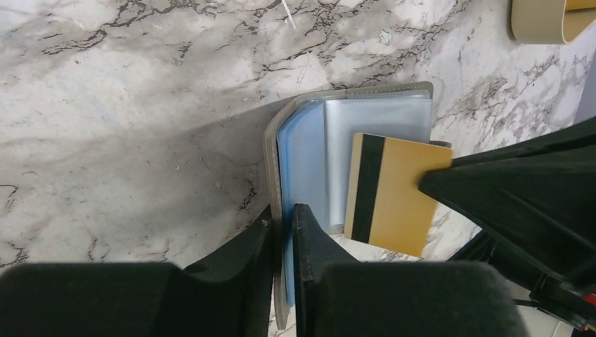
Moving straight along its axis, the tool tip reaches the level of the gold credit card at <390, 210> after 21 millimetres.
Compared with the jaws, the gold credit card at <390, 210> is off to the right.
